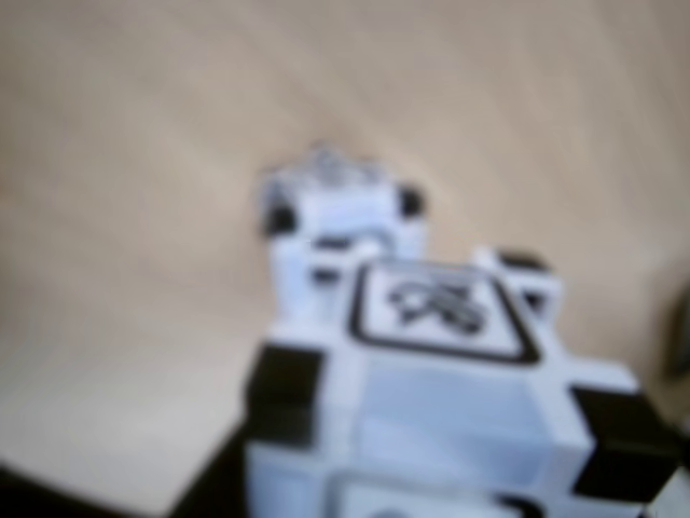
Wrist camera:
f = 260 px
Q1. Compute the depth of the spot at pixel 532,253 in camera coordinates. [millimetres]
A1. approximately 178 mm

Q2. From the camera, how far is the spot at pixel 566,321 (millimetres)?
A2. approximately 193 mm

Q3. How far is the spot at pixel 566,321 located from the spot at pixel 532,253 (millimetres)?
A3. approximately 63 mm

